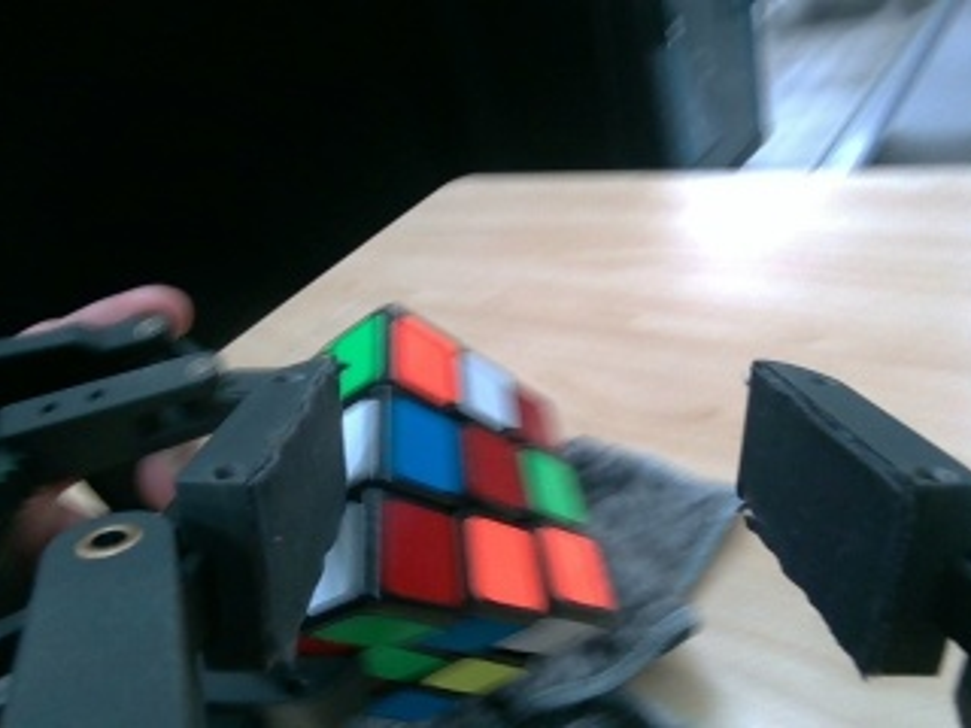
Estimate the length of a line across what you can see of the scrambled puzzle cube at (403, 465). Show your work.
True size ≈ 8.1 cm
Opposite edges: (349, 328), (493, 689)
Apparent size = sqrt((493 - 349)^2 + (689 - 328)^2) = 389 px
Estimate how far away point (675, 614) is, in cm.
20.7
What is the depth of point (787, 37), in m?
2.811
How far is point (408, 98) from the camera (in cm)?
138.3
